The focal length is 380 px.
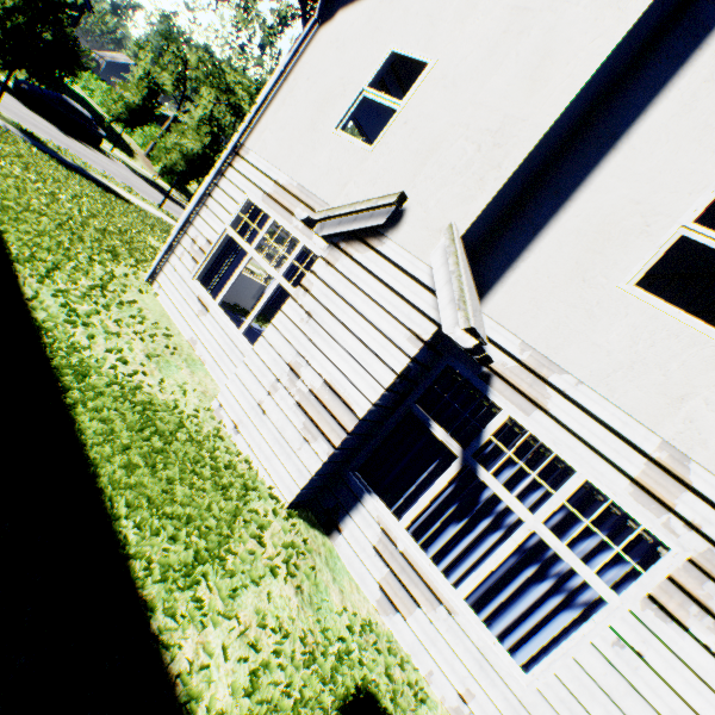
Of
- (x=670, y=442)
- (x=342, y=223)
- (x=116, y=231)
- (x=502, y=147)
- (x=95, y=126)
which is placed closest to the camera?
(x=670, y=442)

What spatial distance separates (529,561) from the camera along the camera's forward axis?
4210mm

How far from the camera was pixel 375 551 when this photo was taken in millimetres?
4630

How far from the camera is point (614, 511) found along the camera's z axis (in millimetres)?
3877

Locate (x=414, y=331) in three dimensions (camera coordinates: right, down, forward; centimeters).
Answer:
(64, -28, 434)

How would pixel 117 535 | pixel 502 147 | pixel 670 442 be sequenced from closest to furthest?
pixel 117 535
pixel 670 442
pixel 502 147

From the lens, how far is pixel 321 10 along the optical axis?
23.1 ft

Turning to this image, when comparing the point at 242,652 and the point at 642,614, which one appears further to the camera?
the point at 642,614

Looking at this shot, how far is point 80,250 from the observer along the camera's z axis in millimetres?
7171

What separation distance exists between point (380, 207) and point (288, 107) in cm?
393

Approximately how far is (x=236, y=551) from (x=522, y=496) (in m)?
3.15

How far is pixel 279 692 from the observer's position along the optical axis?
268cm

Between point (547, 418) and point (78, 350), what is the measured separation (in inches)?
217

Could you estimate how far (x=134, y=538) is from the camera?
9.73ft

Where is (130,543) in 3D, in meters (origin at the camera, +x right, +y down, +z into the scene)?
(-1.78, 1.46, 2.92)

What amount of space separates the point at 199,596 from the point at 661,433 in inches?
169

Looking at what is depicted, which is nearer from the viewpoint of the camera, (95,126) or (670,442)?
(670,442)

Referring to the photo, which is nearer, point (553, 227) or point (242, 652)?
point (242, 652)

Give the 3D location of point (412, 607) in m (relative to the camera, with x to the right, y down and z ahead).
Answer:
(0.63, 2.85, 4.30)

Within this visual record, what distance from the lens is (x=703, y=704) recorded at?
122 inches

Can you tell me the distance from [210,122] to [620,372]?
25543mm

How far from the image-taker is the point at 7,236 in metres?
5.80

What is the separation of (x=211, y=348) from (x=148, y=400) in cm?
225
